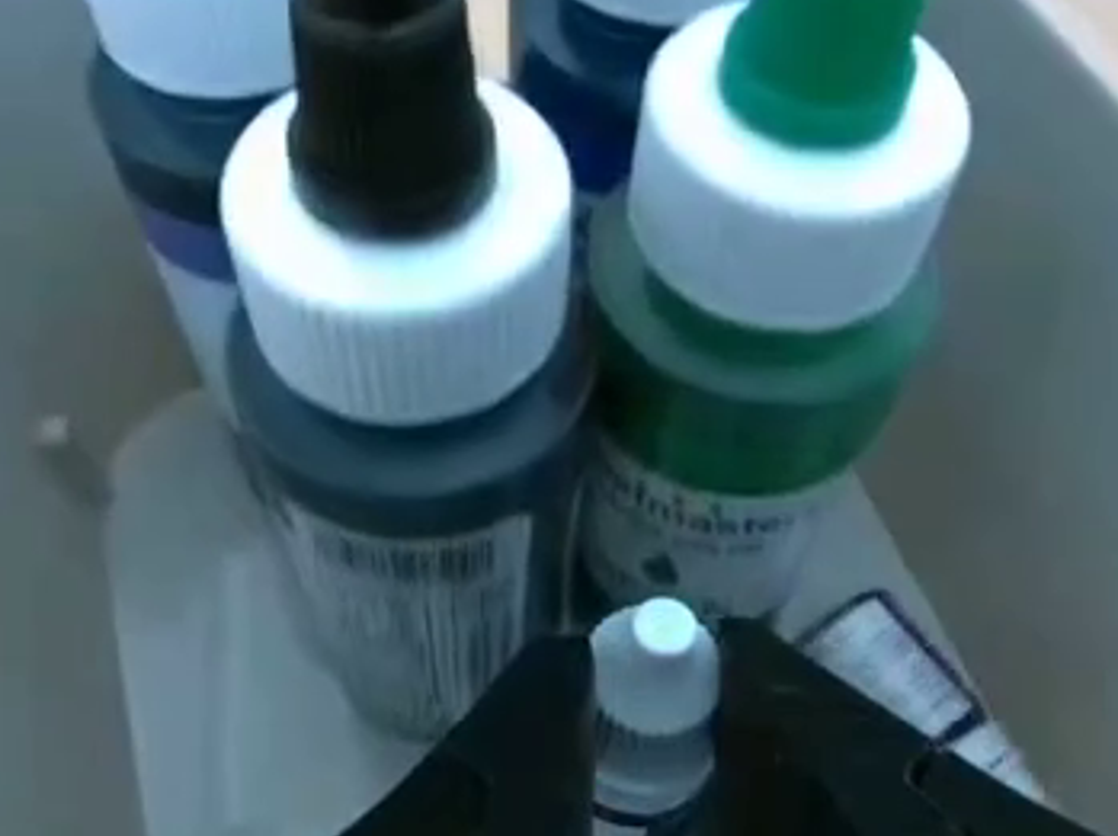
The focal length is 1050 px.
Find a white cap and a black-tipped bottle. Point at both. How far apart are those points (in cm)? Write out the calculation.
White cap: at (783, 232), depth ≈ 7.9 cm
Black-tipped bottle: at (398, 184), depth ≈ 7.0 cm
Gap in the image plane ≈ 2.8 cm
Depth gap = 7.9 - 7.0 = 0.9 cm
Distance = √(gap in the image plane² + depth gap²) = √(2.8² + 0.9²) = 2.9 cm
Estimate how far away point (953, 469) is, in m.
0.155
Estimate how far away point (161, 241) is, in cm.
11.5
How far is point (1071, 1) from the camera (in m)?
0.249
